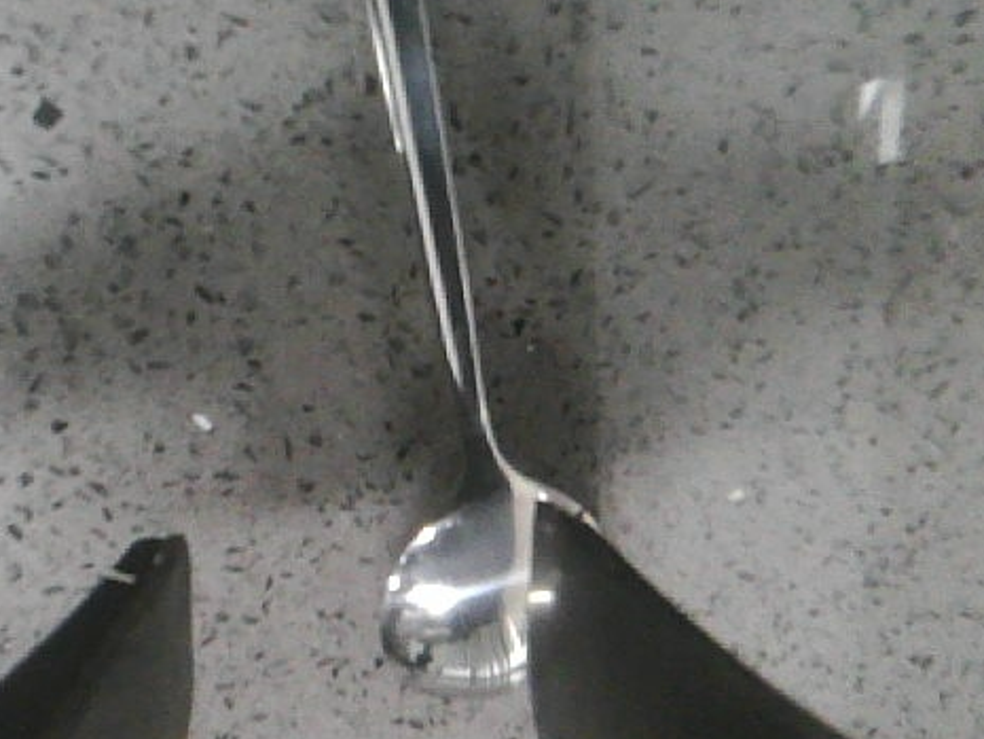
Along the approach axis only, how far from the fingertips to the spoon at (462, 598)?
1.4 in
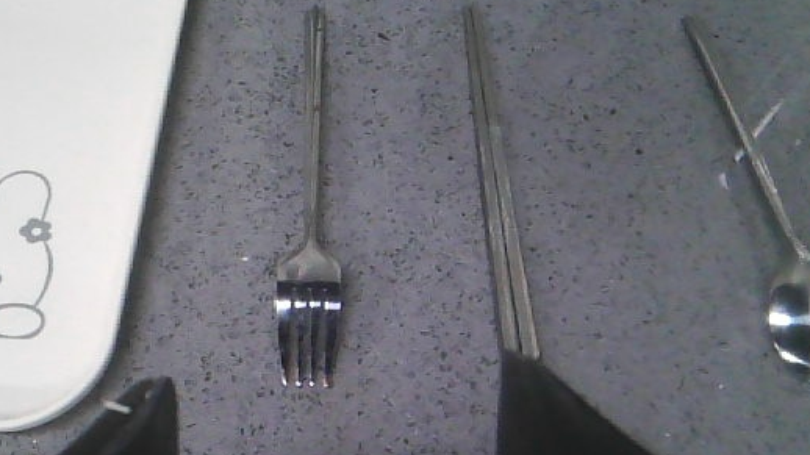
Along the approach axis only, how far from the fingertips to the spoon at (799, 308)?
6.5 in
